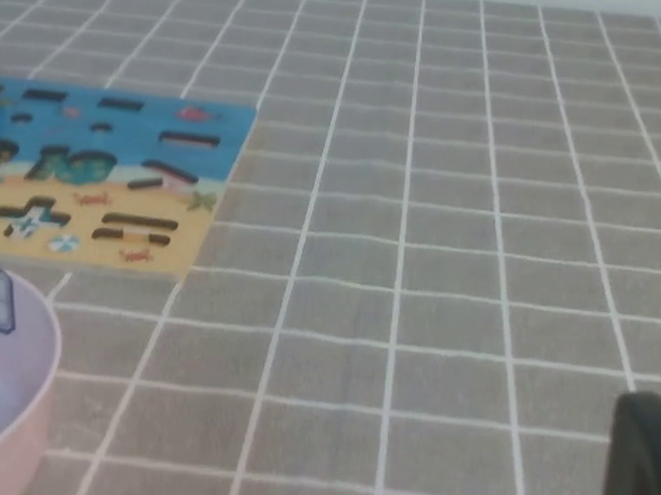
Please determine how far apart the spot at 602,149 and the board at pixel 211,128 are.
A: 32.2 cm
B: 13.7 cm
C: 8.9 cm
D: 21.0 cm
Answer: D: 21.0 cm
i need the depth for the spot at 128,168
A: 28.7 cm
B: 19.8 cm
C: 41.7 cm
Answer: C: 41.7 cm
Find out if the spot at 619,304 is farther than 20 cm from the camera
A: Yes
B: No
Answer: A: Yes
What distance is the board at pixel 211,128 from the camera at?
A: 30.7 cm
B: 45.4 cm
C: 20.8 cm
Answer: B: 45.4 cm
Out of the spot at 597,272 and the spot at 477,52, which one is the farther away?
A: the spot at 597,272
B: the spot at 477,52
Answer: B: the spot at 477,52
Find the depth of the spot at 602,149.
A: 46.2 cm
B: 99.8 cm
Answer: A: 46.2 cm
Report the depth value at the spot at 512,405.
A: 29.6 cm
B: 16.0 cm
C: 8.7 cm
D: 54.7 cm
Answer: A: 29.6 cm
